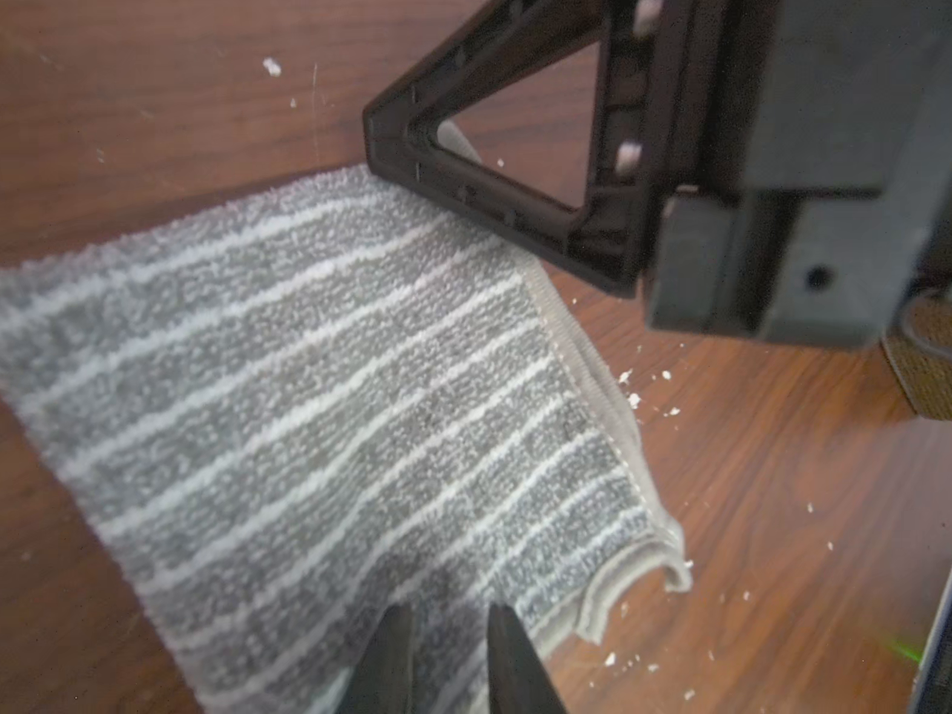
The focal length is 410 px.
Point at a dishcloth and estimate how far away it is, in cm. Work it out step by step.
Position in the image: (306, 395)
Edge pixels: (119, 565), (558, 294)
Size in the image = sqrt((558 - 119)^2 + (565 - 294)^2) = 516 px
Real size ≈ 13.6 cm
Distance = focal length * real size / size in the image = 410 * 13.6 / 516 = 10.8 cm
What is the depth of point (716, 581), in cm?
16.6
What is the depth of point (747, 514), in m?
0.182
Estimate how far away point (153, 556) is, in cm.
8.5
